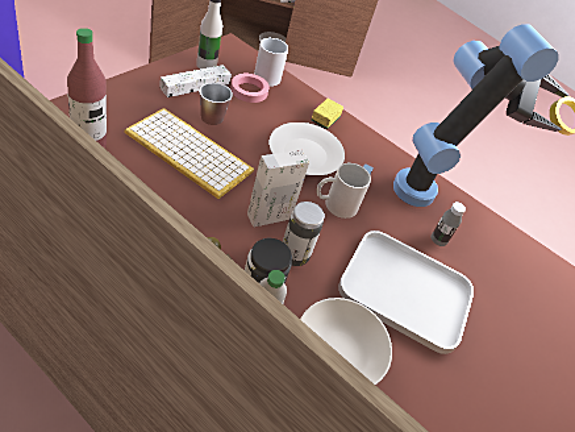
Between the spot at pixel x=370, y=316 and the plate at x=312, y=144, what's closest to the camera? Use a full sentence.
Checking the spot at pixel x=370, y=316 against the plate at x=312, y=144, the one with less depth is the spot at pixel x=370, y=316.
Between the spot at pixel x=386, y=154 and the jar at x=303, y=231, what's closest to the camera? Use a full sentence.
Checking the spot at pixel x=386, y=154 against the jar at x=303, y=231, the one with less depth is the jar at x=303, y=231.
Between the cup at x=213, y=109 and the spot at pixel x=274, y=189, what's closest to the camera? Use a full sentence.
Checking the cup at x=213, y=109 against the spot at pixel x=274, y=189, the one with less depth is the spot at pixel x=274, y=189.
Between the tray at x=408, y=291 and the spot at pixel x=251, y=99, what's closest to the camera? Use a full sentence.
Checking the tray at x=408, y=291 against the spot at pixel x=251, y=99, the one with less depth is the tray at x=408, y=291.
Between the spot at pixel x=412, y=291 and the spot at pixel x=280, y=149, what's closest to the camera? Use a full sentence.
Checking the spot at pixel x=412, y=291 against the spot at pixel x=280, y=149, the one with less depth is the spot at pixel x=412, y=291.
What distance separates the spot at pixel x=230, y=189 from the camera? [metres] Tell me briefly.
The depth of the spot at pixel x=230, y=189 is 1.29 m.
